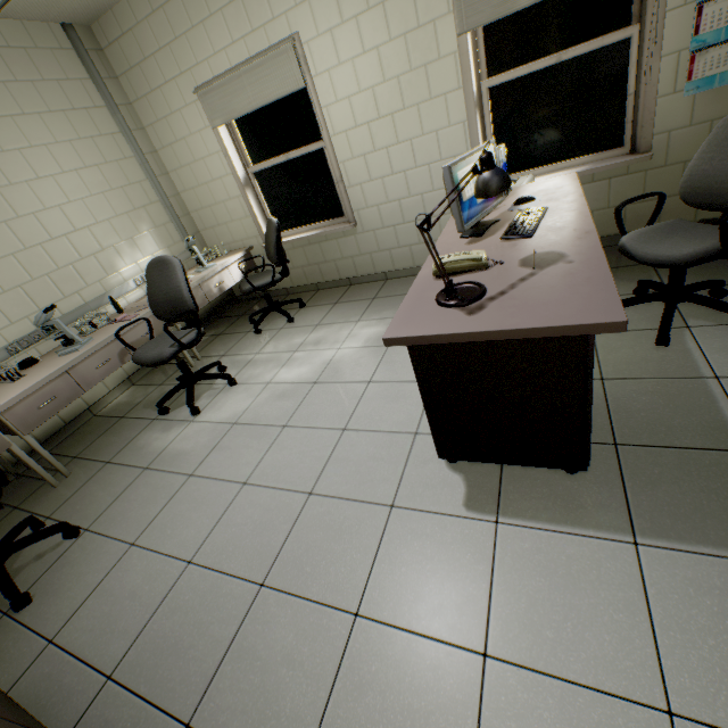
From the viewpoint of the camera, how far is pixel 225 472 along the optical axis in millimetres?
2432

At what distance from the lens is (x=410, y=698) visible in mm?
1216

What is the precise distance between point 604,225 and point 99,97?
17.6 feet

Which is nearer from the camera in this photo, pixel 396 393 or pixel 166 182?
pixel 396 393

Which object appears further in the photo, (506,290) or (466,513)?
(466,513)

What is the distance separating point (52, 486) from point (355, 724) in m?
3.00

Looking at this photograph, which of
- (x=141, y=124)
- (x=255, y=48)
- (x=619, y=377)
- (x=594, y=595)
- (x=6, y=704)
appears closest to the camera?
(x=594, y=595)

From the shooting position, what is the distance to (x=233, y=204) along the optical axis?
4.58 m

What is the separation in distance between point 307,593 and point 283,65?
4.28 meters

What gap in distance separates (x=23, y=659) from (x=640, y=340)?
3.76m

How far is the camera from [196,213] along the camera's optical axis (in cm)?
487

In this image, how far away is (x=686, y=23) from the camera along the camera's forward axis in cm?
249

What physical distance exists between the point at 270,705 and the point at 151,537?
126cm

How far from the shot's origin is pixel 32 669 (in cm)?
170

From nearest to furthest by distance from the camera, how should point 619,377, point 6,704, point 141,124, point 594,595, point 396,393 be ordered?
point 594,595, point 6,704, point 619,377, point 396,393, point 141,124

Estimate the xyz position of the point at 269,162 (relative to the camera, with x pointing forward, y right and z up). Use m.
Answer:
(4.21, -1.10, 2.33)

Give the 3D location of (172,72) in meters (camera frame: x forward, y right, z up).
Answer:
(3.88, -2.04, 3.11)

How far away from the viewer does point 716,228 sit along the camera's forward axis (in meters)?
2.08

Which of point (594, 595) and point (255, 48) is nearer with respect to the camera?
point (594, 595)

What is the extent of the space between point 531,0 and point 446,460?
3.33 metres

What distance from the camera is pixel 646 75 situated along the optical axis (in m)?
2.69

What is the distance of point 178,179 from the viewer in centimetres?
465

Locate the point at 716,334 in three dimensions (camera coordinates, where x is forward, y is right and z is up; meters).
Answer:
(2.13, 2.06, 0.17)
